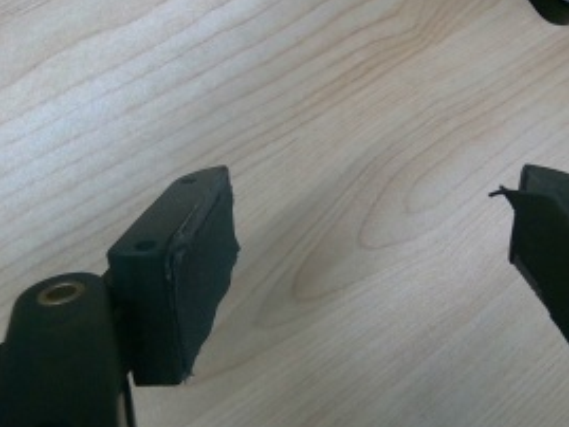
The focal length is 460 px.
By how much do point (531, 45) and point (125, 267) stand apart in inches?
7.04

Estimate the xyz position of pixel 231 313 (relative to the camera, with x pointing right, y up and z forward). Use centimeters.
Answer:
(-1.7, -3.4, 15.8)

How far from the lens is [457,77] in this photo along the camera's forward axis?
172 millimetres

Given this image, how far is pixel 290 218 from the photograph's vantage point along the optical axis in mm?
163

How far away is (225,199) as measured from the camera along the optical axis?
0.332ft

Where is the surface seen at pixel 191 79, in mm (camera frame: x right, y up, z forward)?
(-32, 47, 166)

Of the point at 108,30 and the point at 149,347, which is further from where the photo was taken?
the point at 108,30

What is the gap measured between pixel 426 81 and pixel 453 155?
0.031 metres

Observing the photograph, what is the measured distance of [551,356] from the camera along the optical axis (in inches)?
6.38

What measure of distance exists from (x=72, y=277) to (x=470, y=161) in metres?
0.142

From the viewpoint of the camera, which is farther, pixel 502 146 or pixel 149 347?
pixel 502 146

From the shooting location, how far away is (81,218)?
15.9cm

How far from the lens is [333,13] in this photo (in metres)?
0.172

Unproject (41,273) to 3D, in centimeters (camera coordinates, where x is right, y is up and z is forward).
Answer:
(-7.6, -1.9, 15.7)

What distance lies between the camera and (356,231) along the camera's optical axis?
163 millimetres

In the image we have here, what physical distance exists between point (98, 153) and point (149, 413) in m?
0.086

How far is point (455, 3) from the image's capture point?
17.6 cm

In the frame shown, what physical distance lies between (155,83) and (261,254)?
0.070m

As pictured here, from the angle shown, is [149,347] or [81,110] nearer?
[149,347]

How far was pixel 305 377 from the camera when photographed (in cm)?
15.7

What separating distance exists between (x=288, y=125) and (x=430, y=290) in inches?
3.11
